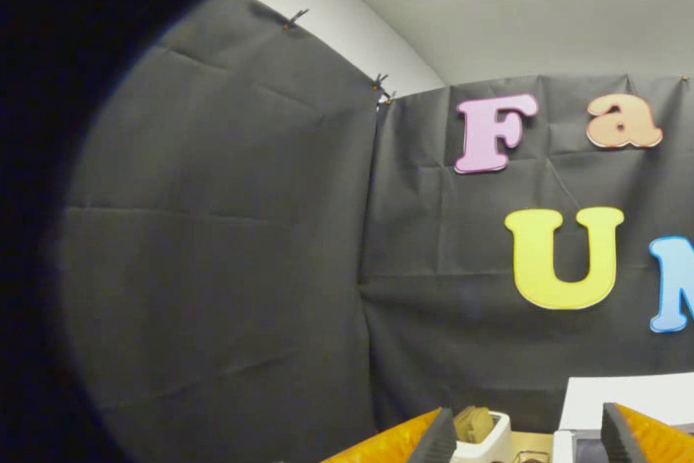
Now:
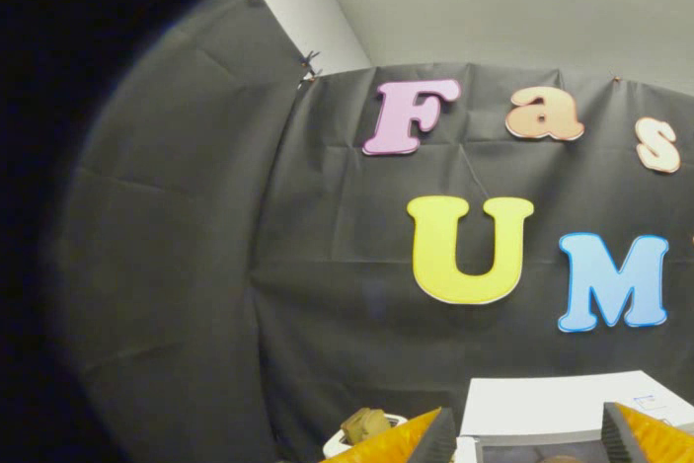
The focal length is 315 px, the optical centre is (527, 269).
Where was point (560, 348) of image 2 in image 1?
[653, 348]
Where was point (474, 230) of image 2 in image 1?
[569, 240]
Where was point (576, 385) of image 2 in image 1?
[664, 383]
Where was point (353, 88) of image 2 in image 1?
[433, 107]
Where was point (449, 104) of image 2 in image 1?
[530, 118]
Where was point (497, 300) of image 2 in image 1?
[593, 305]
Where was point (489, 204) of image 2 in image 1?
[581, 215]
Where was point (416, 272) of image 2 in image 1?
[517, 282]
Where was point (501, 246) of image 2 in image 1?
[596, 253]
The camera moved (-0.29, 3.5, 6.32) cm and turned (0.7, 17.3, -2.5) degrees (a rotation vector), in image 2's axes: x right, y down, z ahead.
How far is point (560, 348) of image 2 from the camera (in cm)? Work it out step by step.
In image 1: (653, 348)
Lens distortion: too large to triangulate
Depth by eye ≈ 85.7 cm
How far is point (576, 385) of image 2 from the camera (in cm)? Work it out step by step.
In image 1: (664, 383)
Lens distortion: too large to triangulate
Depth by eye ≈ 64.1 cm
